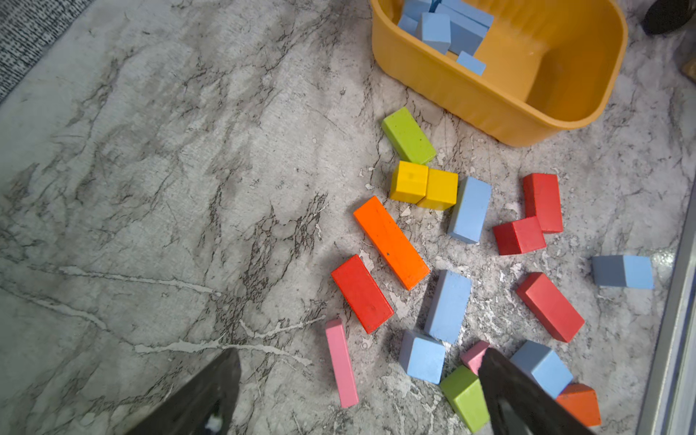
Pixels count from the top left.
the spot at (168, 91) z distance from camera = 24.8 cm.
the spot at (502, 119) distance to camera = 23.7 cm.
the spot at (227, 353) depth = 9.2 cm.
